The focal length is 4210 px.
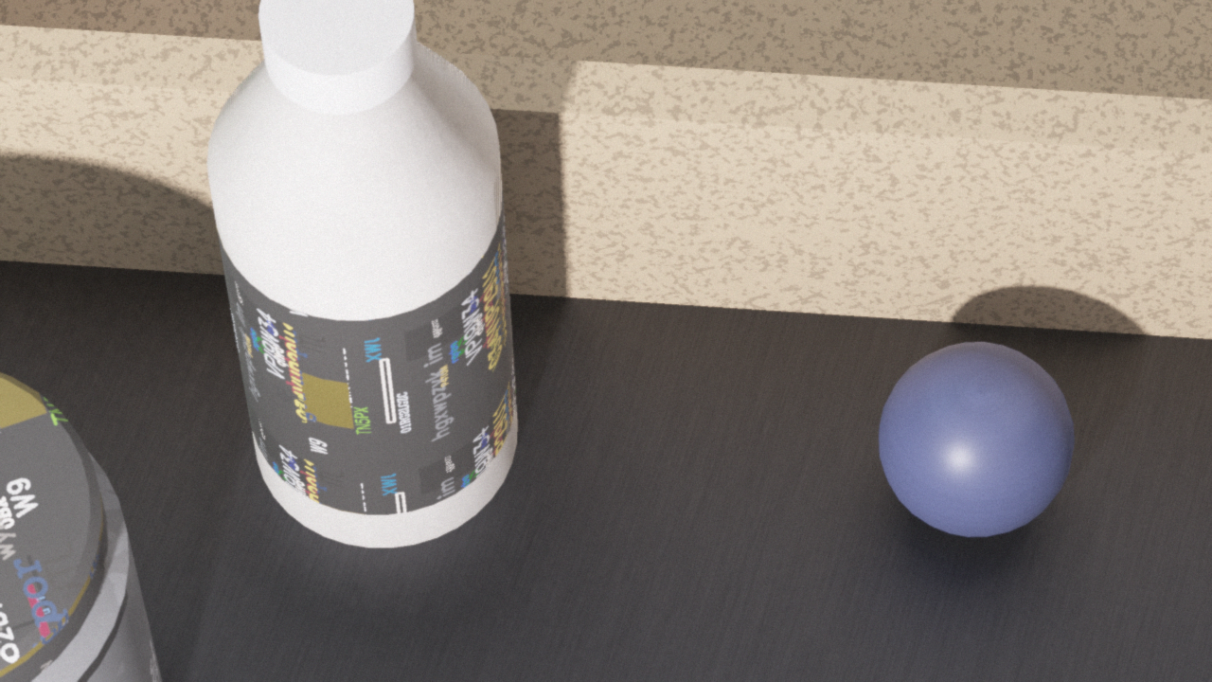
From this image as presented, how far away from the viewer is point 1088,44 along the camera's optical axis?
1002mm

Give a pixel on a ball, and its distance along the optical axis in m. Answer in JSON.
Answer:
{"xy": [976, 439], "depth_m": 0.903}

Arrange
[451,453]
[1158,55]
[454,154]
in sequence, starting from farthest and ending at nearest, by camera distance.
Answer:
[1158,55], [451,453], [454,154]

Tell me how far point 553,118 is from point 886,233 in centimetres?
8.2

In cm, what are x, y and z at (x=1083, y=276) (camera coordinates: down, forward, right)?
(-1.5, 94.4, 10.7)

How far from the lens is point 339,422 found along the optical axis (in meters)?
0.891

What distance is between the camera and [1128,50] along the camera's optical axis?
3.282 ft

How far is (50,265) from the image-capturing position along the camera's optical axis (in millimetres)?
977

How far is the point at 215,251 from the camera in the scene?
0.967m

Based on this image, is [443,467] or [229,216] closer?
[229,216]

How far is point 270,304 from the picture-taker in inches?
33.85

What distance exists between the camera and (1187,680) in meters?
0.917

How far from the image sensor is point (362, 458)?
0.903 meters

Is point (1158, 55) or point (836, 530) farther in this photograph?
point (1158, 55)

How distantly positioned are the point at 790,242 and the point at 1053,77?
0.094 m

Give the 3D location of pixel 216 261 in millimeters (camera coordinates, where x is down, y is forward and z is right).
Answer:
(-18, 971, -90)

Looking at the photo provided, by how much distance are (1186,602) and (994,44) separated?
15.3 centimetres

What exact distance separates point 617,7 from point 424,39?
0.047m
